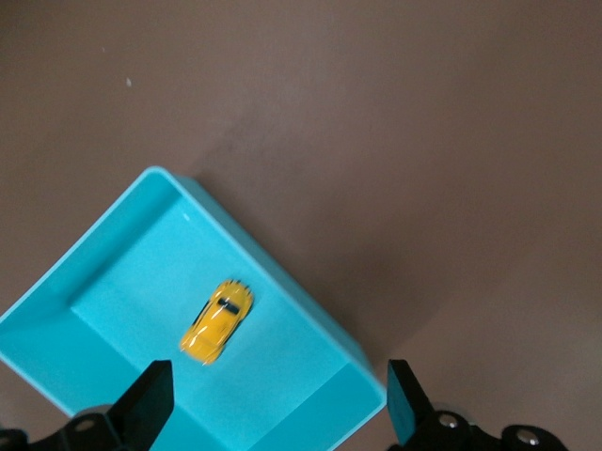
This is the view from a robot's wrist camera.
In terms of width, is the yellow beetle car smaller than 20 millimeters? Yes or no? no
To land on the yellow beetle car, should the teal bin seen at (292, 384) move up or down on screen? up
